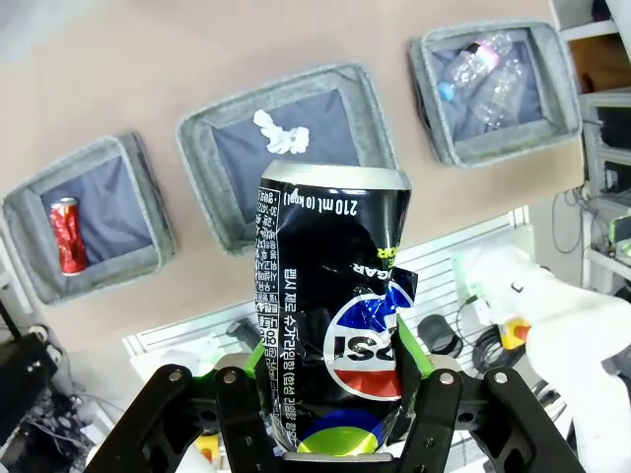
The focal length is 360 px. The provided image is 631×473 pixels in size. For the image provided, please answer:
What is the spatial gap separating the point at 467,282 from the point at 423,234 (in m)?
0.274

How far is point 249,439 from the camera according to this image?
8.1 centimetres

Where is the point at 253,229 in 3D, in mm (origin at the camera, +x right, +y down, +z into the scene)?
(-108, -21, 576)

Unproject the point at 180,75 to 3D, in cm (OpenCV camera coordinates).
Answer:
(-22.0, -26.3, 49.6)

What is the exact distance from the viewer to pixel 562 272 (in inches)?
69.86

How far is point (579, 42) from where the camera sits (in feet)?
4.225

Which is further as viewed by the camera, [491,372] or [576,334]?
[576,334]

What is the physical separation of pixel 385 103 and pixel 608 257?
6.199 ft

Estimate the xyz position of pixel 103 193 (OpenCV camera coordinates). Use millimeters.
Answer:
(-371, -83, 532)

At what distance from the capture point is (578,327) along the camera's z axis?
1.498ft

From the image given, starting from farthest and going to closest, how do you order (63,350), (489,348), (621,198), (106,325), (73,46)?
(63,350) → (621,198) → (489,348) → (106,325) → (73,46)

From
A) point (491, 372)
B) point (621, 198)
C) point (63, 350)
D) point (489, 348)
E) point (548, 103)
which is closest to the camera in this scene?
point (491, 372)

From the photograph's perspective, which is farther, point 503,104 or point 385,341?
point 503,104

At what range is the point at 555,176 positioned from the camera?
614 millimetres

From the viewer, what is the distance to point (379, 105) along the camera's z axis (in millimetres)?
475

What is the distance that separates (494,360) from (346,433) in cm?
94.9

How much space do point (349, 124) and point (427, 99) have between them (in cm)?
13.0

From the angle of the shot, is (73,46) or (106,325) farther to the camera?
(106,325)

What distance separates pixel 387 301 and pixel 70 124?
63.5 cm

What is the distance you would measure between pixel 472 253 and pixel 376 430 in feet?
2.488

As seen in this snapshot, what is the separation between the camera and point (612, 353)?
1.462ft

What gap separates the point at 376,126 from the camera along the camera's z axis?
0.511 m

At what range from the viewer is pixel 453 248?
79.4cm
